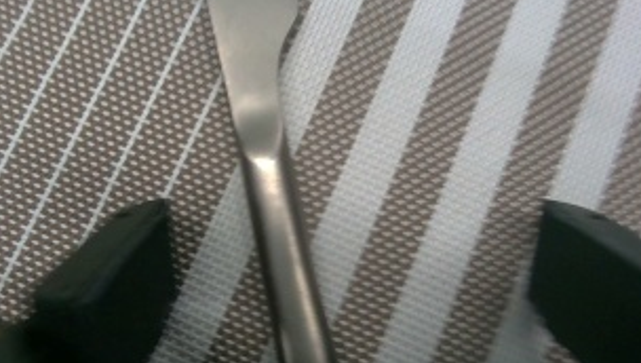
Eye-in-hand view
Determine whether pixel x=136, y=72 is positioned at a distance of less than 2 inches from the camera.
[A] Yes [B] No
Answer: [B]
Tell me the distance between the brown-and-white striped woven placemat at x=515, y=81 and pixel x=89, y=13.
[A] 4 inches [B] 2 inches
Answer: [A]
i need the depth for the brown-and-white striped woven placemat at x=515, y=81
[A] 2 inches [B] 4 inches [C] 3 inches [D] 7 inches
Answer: [B]
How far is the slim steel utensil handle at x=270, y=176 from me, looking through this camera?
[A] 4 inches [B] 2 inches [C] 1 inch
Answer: [A]
